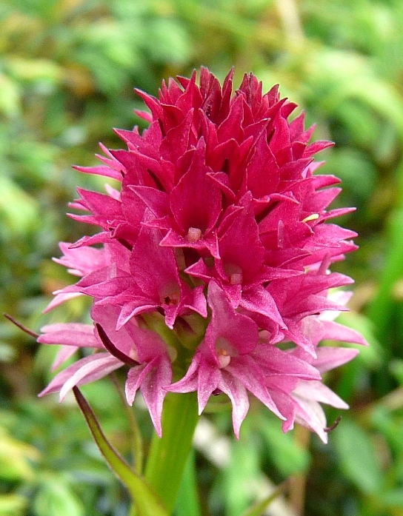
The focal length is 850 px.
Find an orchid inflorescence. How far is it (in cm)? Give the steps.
Position in the image: (212, 258)
Edges: (210, 74), (236, 435)
Size in the image = √((236 − 210)² + (435 − 74)²) = 362 px
Actual size ≈ 2.6 cm
Depth = focal length × actual size ÷ size in the image = 850 × 2.6 ÷ 362 = 6.1 cm
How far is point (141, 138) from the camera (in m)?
0.062
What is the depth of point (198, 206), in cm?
6.0
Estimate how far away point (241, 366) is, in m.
0.061
